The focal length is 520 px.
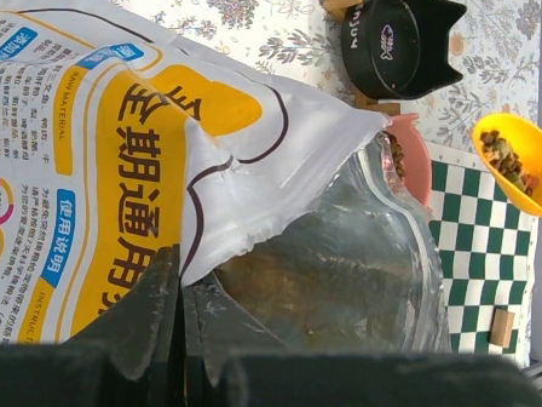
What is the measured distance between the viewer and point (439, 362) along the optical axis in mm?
36

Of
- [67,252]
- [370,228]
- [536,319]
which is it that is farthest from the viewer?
[536,319]

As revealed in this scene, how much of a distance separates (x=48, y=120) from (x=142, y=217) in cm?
5.5

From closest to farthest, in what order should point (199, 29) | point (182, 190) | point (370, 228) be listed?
point (182, 190), point (370, 228), point (199, 29)

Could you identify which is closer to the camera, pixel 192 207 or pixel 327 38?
pixel 192 207

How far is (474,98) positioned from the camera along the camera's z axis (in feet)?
2.431

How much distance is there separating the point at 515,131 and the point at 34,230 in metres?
0.407

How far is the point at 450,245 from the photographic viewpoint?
72.9 centimetres

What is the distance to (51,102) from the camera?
0.171 metres

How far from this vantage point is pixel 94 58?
173 millimetres

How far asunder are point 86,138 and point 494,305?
0.765 meters

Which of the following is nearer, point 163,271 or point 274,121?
point 163,271

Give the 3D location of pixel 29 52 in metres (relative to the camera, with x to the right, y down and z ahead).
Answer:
(-0.094, -0.059, 0.191)

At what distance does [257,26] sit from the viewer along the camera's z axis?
506 millimetres

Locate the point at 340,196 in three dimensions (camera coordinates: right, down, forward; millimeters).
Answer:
(24, -3, 194)

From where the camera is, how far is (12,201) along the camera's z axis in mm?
180

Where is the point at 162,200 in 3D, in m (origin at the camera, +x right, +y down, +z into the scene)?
(-0.031, -0.001, 0.146)

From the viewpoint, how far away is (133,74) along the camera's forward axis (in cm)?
16.5

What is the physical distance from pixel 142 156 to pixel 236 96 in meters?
0.040

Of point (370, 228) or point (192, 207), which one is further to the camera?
point (370, 228)

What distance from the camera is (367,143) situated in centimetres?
18.3

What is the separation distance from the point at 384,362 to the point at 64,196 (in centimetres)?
15.2

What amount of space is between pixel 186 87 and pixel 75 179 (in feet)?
0.158
